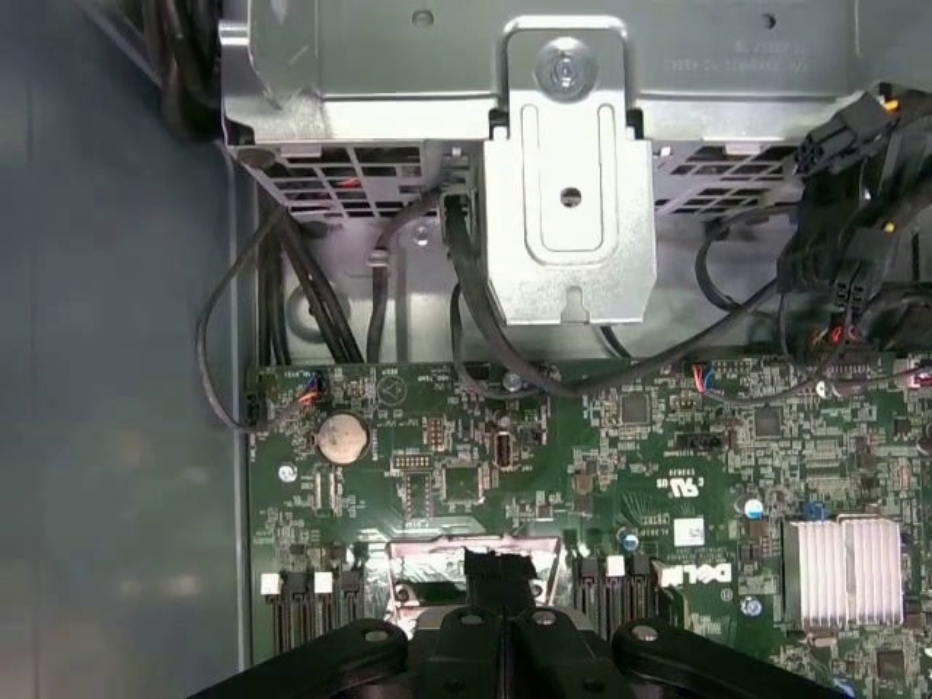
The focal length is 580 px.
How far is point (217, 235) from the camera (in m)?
0.221
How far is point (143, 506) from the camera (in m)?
0.163
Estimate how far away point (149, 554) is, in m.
0.165
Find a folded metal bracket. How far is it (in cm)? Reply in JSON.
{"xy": [568, 175], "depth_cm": 16.5}
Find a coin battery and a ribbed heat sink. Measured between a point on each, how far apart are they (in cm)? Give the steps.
Coin battery: pixel (342, 436), depth ≈ 23.7 cm
Ribbed heat sink: pixel (842, 567), depth ≈ 24.2 cm
Gap in the image plane ≈ 21.8 cm
Depth gap = 24.2 - 23.7 = 0.5 cm
Straight-line distance = sqrt(gap in the image plane^2 + depth gap^2) = sqrt(21.8^2 + 0.5^2) = 21.8 cm
